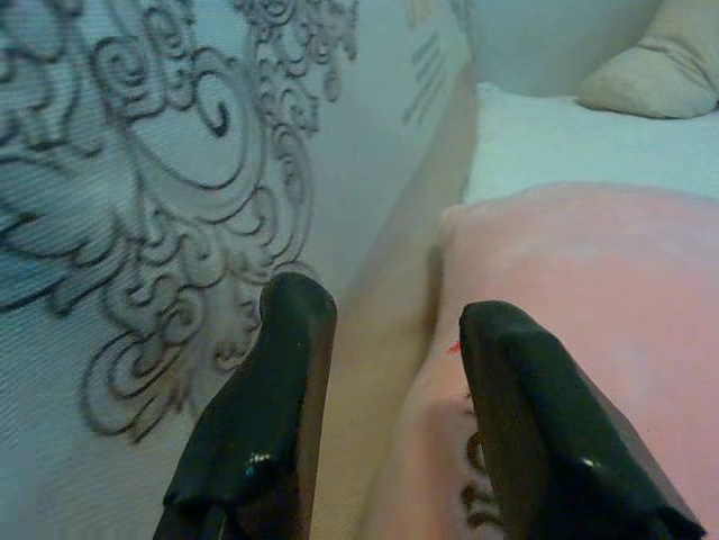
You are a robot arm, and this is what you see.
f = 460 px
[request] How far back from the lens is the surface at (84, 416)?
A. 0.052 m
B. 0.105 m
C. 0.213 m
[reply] B
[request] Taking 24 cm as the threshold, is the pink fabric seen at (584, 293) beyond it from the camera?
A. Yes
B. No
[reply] B
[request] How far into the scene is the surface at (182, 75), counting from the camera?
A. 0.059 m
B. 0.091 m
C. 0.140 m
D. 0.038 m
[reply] C
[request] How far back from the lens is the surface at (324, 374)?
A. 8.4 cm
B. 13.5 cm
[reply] A
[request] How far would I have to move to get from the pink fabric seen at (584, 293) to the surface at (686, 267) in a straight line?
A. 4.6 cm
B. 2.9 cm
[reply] A
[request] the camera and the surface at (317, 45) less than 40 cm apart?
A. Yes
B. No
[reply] A
